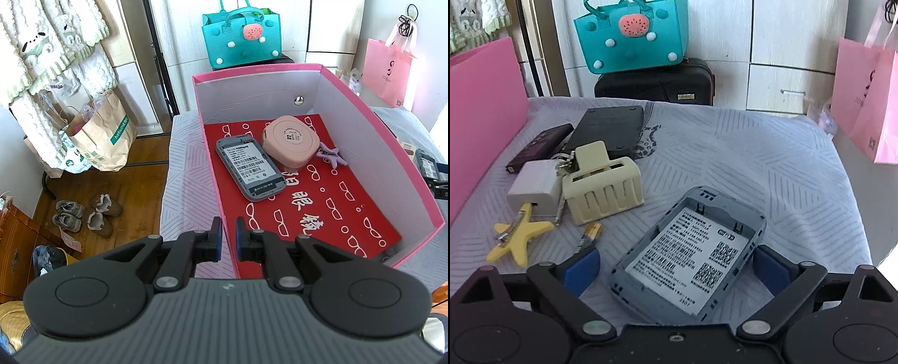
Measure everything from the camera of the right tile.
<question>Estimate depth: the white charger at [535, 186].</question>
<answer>Around 17.9 cm.</answer>
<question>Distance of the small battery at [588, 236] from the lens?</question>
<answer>Around 16.5 cm.</answer>
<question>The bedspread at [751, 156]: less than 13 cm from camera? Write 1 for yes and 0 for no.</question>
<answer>0</answer>
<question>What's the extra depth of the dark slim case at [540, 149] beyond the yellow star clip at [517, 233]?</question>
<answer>Around 6.1 cm.</answer>
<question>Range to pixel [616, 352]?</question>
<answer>Around 4.8 cm.</answer>
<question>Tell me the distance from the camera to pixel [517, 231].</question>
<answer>Around 16.3 cm.</answer>
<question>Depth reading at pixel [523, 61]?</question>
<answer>Around 104.0 cm.</answer>
